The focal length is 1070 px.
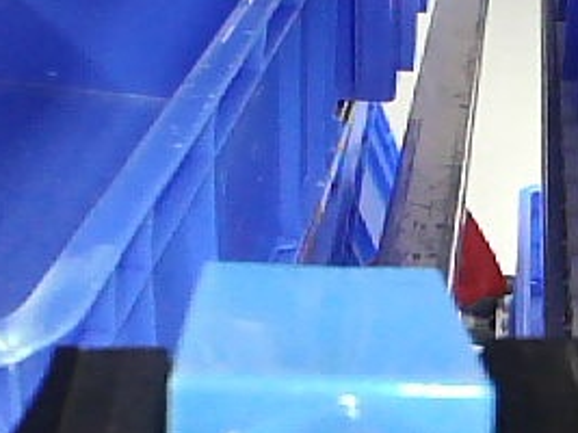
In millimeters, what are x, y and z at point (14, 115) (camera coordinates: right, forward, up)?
(-163, 646, 60)

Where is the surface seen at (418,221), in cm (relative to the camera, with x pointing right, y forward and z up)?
(6.6, 55.1, -0.3)

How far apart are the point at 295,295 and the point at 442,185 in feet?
1.548

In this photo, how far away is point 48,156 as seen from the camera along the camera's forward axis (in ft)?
2.003

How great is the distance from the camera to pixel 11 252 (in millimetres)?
541

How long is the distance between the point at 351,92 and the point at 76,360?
568 millimetres

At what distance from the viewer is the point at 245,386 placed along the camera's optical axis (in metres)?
0.098

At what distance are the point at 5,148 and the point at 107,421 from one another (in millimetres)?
538

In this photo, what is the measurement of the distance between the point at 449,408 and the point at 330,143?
1.716ft

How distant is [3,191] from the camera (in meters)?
0.584

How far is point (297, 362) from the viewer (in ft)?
0.331

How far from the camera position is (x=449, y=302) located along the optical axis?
11.4 cm

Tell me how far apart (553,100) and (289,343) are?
1.933 feet

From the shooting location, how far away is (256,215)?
1.500 ft

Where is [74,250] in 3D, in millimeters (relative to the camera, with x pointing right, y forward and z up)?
(-52, 268, -8)

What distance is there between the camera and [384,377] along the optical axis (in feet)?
0.325

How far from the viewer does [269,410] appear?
0.320 ft
